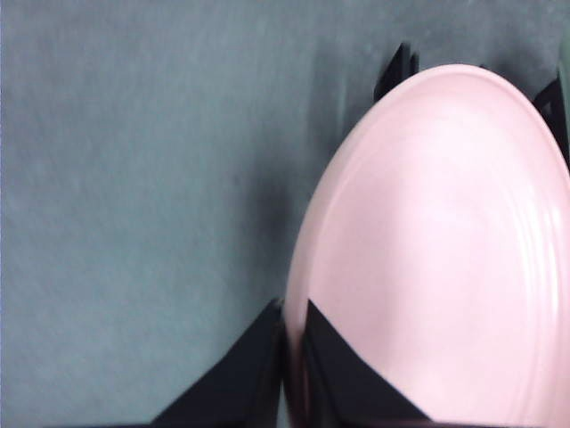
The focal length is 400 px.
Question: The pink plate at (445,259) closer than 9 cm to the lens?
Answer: No.

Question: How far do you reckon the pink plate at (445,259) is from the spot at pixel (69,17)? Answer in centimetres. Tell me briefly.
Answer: Somewhere around 43.9 cm.

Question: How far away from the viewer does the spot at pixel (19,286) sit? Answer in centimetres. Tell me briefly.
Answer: Roughly 33.6 cm.

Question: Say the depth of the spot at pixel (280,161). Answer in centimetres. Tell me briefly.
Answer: Depth: 40.0 cm.

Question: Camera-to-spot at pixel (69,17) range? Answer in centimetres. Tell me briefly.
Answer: Maybe 41.9 cm.

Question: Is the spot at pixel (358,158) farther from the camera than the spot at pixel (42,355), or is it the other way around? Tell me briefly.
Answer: the spot at pixel (42,355)

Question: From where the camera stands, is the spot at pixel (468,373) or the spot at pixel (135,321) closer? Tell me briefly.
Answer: Looks like the spot at pixel (468,373).

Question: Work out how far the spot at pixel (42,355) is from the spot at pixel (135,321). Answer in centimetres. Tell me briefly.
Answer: About 7.3 cm, straight-line.

